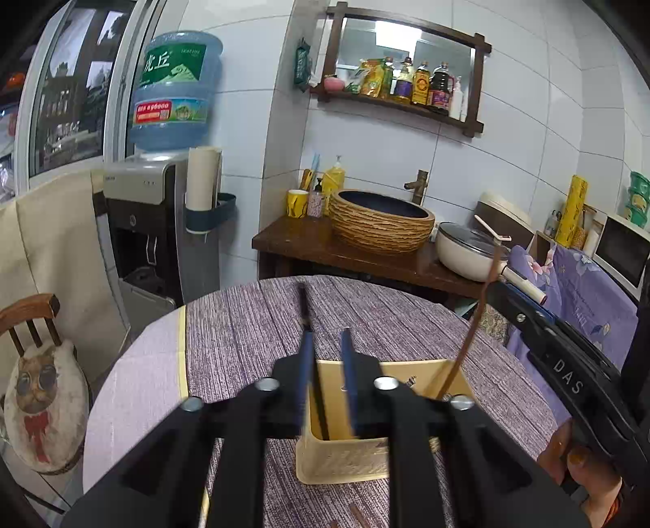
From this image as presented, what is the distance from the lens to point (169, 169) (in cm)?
49.3

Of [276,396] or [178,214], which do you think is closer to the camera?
[276,396]

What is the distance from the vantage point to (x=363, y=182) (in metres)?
1.06

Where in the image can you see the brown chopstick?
[471,332]

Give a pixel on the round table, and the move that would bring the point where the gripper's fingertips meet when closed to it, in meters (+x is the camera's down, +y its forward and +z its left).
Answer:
[252,325], offset (0.058, 0.290, 0.130)

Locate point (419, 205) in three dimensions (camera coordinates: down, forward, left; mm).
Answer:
(-274, 936, -377)

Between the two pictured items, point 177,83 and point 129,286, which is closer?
point 177,83

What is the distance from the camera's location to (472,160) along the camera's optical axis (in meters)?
0.91

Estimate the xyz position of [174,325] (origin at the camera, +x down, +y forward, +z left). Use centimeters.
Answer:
(9.1, 36.9, 26.2)

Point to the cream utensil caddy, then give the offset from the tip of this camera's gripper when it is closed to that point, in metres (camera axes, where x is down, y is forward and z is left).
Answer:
(341, 462), offset (0.119, 0.029, -0.013)

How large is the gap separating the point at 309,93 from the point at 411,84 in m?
0.44

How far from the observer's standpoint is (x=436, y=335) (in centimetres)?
47.3

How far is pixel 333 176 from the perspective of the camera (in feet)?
3.30

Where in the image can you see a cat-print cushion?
(44, 410)

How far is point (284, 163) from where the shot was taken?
88.7 cm

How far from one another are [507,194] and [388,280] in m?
0.82

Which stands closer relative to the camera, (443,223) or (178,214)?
(178,214)

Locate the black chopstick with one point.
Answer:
(304,304)

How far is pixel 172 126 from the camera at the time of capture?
0.50m

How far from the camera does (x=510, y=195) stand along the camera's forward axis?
93.4cm

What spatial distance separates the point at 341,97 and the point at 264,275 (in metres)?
0.81

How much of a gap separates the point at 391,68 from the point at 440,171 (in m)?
0.51
